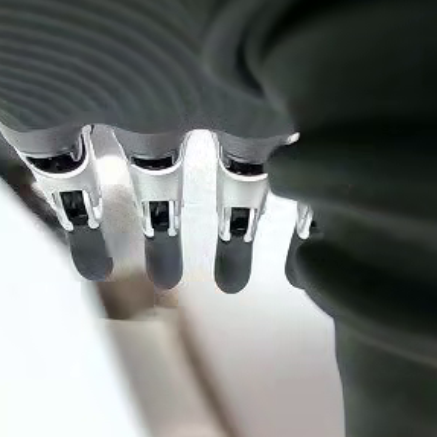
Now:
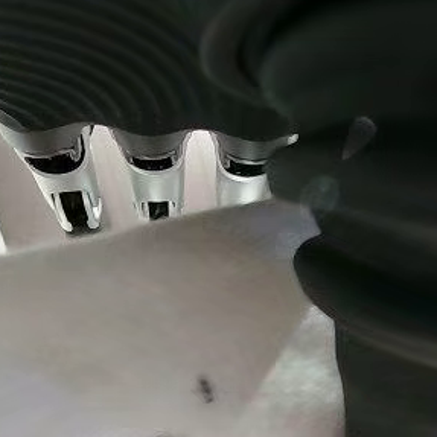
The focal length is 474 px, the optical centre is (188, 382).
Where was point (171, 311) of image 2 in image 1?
out of view
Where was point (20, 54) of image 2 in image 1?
on the gripper
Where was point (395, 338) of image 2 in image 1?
on the gripper
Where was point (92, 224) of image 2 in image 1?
on the gripper
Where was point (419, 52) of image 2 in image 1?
on the gripper
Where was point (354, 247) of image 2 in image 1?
on the gripper
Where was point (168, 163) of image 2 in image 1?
on the gripper
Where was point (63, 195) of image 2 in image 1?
on the gripper
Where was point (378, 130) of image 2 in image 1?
on the gripper
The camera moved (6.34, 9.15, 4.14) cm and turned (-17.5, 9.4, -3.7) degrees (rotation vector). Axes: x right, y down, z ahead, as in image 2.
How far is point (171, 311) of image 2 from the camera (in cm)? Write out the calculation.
Match in image 1: out of view, so can't triangulate
Depth ≈ 9.4 cm
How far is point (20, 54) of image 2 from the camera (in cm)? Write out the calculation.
Match in image 1: it moves with the camera, so can't triangulate
Depth ≈ 7.4 cm
